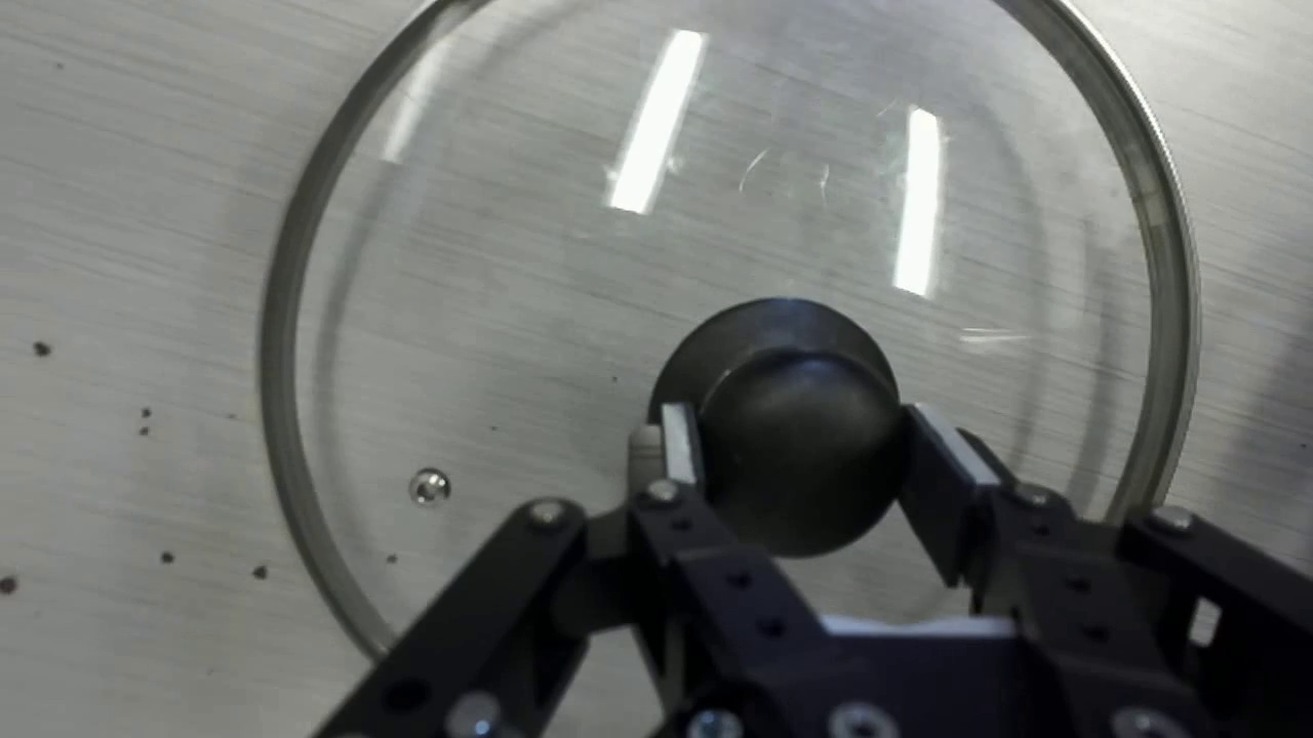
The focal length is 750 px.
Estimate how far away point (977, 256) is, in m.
0.232
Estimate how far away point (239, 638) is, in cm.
25.0
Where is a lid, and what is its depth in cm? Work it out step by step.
Pixel: (622, 165)
Opposite edges: (262, 355), (1176, 185)
Apparent size = sqrt((1176 - 262)^2 + (355 - 185)^2) = 930 px
Real size: about 25.2 cm
Depth = focal length * real size / apparent size = 750 * 25.2 / 930 = 20.3 cm
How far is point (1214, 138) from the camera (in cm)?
22.9
